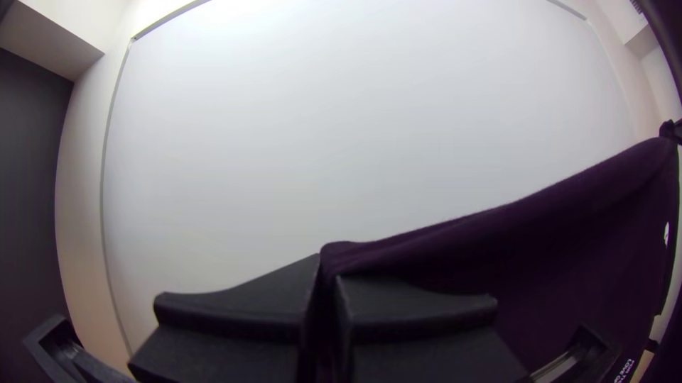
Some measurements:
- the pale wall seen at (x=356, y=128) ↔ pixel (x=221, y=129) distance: 27.6 cm
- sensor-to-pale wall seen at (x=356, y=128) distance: 41.2 cm
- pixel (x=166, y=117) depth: 50.7 cm
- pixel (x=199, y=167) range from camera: 46.7 cm
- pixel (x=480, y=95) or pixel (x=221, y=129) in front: Pixel (x=480, y=95)
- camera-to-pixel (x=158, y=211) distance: 48.1 cm
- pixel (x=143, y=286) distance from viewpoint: 47.5 cm
